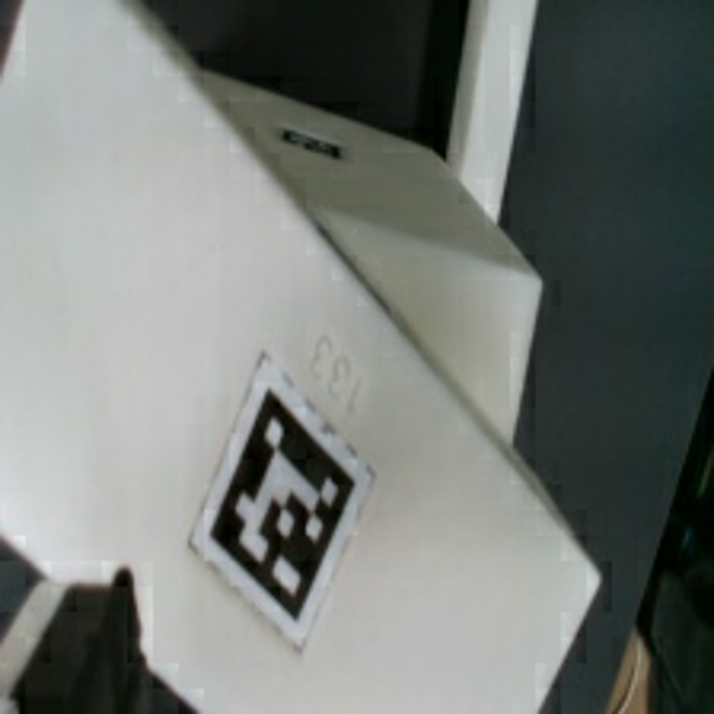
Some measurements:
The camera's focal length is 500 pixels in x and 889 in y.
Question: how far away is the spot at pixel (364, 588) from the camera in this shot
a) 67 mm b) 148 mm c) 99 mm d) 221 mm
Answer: c) 99 mm

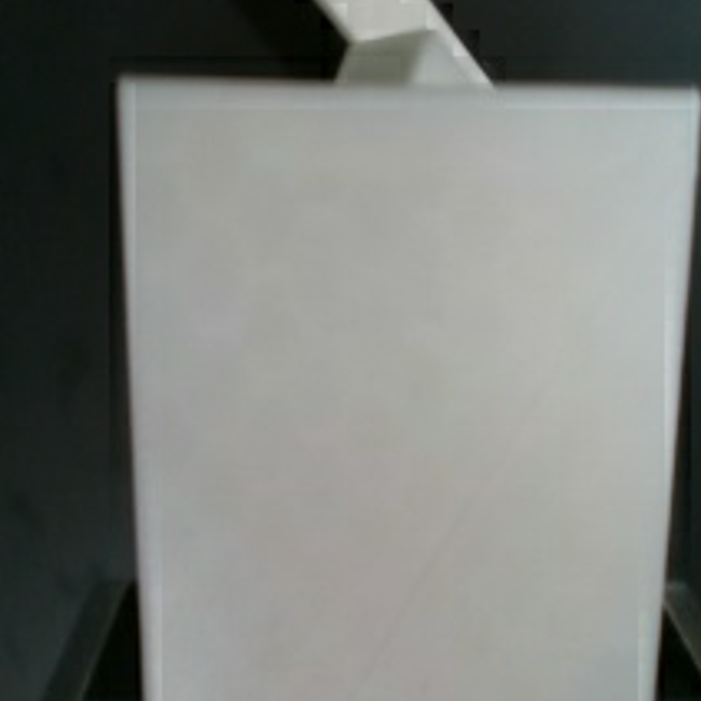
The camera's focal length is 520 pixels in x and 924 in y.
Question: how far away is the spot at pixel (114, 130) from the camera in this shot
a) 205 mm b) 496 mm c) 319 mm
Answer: a) 205 mm

